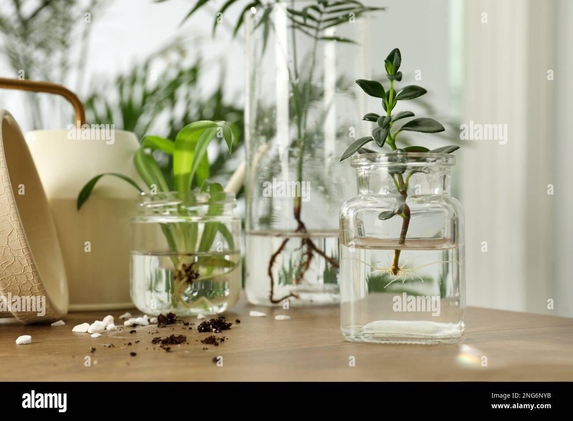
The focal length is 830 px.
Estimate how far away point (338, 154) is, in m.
0.605
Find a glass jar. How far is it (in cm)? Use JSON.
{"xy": [402, 251], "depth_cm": 46.2}
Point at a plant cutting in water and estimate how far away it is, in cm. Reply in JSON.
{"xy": [390, 141], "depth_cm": 46.4}
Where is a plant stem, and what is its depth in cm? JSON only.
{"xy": [299, 174], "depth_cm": 59.9}
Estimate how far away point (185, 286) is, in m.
0.545
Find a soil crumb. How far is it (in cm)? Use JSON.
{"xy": [214, 325], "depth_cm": 50.1}
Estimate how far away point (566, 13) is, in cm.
69.8
